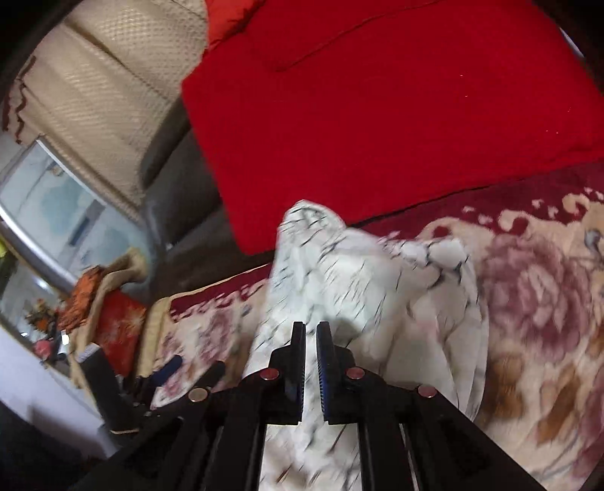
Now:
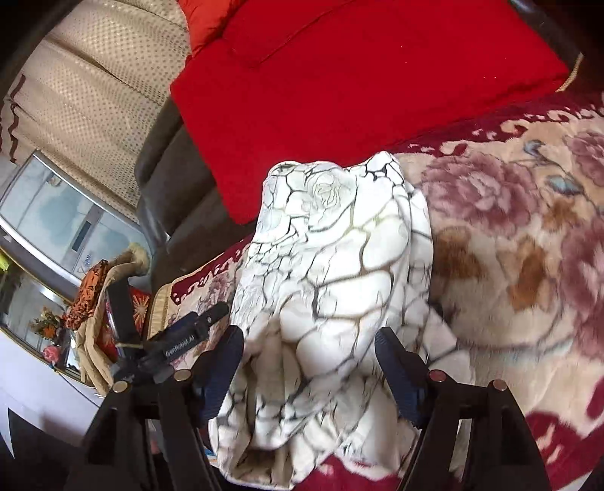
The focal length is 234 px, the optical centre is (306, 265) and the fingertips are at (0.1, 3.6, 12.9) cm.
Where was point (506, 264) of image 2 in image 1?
[545, 397]
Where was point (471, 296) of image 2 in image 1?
[506, 437]
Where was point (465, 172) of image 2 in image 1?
[525, 264]
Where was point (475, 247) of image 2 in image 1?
[525, 381]
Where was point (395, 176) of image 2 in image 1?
[470, 286]
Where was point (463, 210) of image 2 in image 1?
[521, 326]
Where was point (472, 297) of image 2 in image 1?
[508, 437]
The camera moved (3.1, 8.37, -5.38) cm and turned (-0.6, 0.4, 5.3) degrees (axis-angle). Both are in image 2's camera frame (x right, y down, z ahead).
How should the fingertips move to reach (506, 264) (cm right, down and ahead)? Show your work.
Match in image 1: (545, 397)
Lens distortion: too large to triangulate
Estimated depth: about 13.4 cm
Right of the camera: about 16.0 cm
Down from the camera: about 0.0 cm
From the fingertips = (right, down, depth) - fingertips = (16.0, 0.0, 13.4) - (0.1, 3.6, 12.9) = (15.9, -3.6, 0.5) cm
Is that point where the fingertips would close? no
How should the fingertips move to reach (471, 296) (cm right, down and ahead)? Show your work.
Match in image 1: (506, 437)
Lens distortion: too large to triangulate
Estimated depth: about 13.7 cm
Right of the camera: about 12.0 cm
Down from the camera: about 2.3 cm
From the fingertips = (right, down, depth) - fingertips = (12.0, 2.3, 13.7) - (0.1, 3.6, 12.9) = (11.9, -1.3, 0.8) cm
Is that point where the fingertips would close? no
